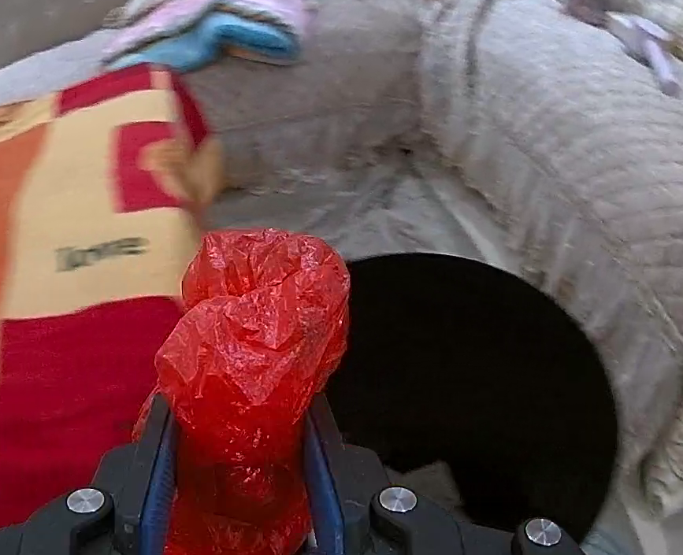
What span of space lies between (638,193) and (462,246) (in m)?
0.491

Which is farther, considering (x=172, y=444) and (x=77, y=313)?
(x=77, y=313)

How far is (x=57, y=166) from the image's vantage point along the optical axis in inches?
14.52

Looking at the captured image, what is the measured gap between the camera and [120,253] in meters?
0.277

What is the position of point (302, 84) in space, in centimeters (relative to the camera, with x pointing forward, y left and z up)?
(105.2, 7.3, 44.0)

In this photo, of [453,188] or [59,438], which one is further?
[453,188]

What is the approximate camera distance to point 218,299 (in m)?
0.108

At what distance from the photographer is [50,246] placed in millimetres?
283

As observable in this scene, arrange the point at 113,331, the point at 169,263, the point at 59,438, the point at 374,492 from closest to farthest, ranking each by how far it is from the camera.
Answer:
the point at 374,492 < the point at 59,438 < the point at 113,331 < the point at 169,263

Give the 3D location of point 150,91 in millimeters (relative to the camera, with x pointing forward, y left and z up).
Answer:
(487, 205, 212)

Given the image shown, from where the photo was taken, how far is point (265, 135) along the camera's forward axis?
1104mm

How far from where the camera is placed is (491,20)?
0.927 m

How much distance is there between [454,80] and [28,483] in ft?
3.481

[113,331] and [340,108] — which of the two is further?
[340,108]

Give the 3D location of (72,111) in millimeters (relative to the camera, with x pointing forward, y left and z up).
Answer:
(476, 301, 198)

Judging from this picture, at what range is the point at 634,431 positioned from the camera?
0.564 m

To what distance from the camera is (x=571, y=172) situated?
68.1cm

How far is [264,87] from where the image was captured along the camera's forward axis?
3.379 ft

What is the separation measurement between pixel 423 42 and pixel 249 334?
1.161 metres

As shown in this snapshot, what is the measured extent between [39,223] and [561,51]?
0.833 meters

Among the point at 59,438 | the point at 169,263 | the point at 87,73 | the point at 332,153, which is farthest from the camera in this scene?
the point at 332,153

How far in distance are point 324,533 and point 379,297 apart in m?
0.219

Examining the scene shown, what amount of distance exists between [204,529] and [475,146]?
1.021 meters
